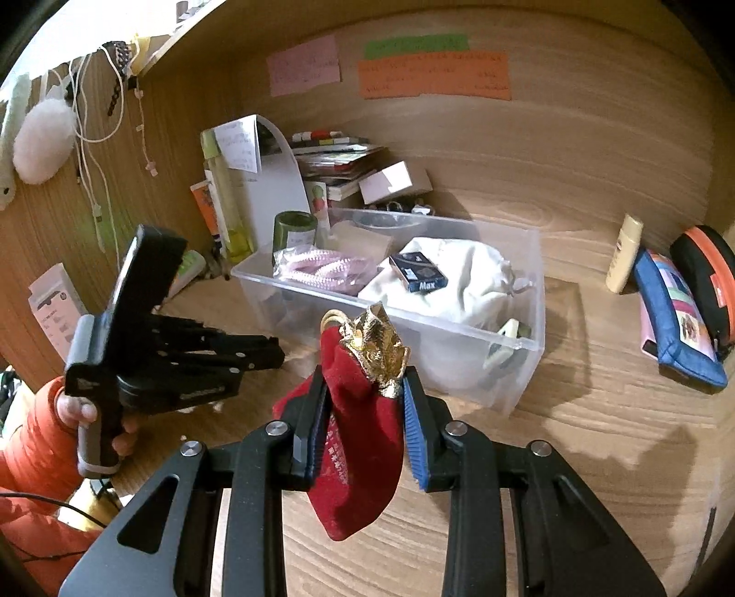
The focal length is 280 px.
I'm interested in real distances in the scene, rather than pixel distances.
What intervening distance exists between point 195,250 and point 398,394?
1.546 ft

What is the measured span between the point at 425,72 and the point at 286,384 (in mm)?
398

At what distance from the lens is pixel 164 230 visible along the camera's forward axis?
125 mm

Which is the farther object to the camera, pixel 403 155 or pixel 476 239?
pixel 403 155

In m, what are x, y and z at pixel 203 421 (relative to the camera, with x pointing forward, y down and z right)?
(0.200, 0.099, -0.136)

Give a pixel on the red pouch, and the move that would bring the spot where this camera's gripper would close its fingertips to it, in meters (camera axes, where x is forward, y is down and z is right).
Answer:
[363,441], offset (-0.029, 0.016, -0.001)

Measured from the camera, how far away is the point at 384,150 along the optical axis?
370 millimetres

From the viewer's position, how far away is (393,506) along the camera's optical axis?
0.14 m

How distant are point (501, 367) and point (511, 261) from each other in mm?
155

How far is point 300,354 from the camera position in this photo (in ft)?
0.84

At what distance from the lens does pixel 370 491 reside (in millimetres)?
95

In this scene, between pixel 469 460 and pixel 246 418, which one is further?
pixel 246 418

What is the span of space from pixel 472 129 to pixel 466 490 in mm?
377

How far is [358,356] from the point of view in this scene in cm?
10.9

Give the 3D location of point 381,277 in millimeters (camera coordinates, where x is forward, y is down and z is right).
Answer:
(207, -20, 14)

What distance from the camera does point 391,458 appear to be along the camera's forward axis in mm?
100

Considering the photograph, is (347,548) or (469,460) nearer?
(469,460)

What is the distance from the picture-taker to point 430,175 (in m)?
0.36
